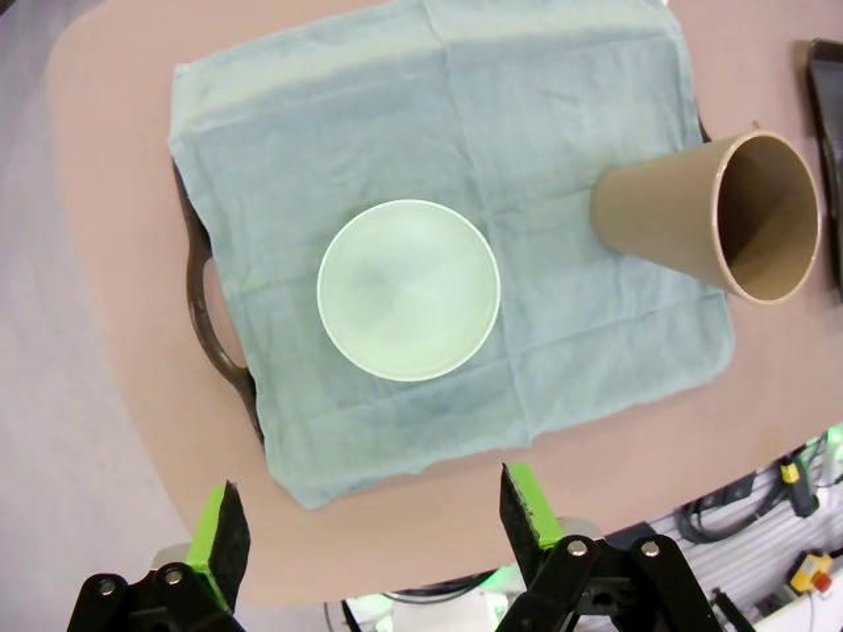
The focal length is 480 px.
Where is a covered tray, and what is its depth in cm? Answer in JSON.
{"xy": [200, 306], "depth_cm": 31.7}
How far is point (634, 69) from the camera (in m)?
0.301
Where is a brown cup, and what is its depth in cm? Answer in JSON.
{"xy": [698, 217], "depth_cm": 18.9}
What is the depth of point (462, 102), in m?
0.310
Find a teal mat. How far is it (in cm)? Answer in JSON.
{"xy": [527, 132], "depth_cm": 31.9}
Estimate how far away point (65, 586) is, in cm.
143.6
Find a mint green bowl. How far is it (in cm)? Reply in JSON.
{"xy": [410, 291], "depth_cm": 34.0}
